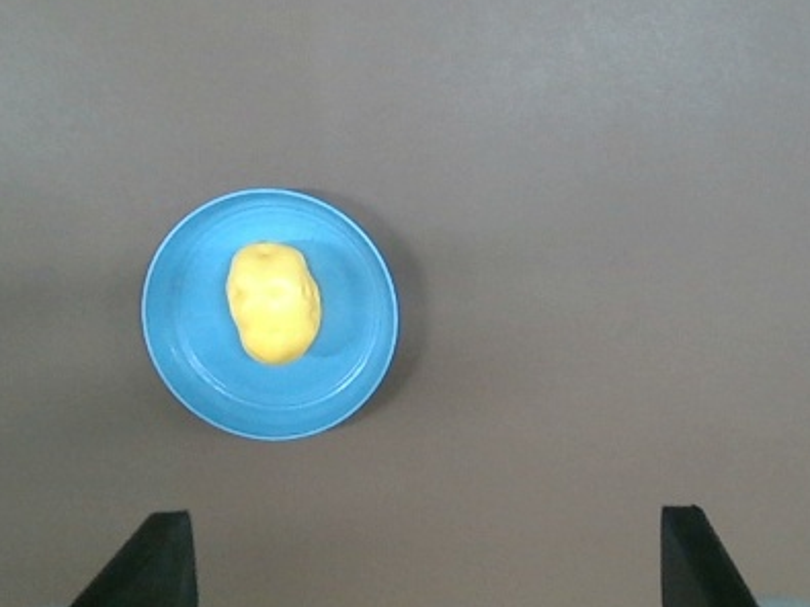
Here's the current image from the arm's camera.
[request] Could a parallel gripper set to 100 mm close around the yellow lumpy potato?
[reply] Yes.
[request] What depth does the camera see the yellow lumpy potato at in mm? Digits only.
[reply] 581
[request] Confirm or deny: the plate at (240,394) is wider than 470 mm.
[reply] No.
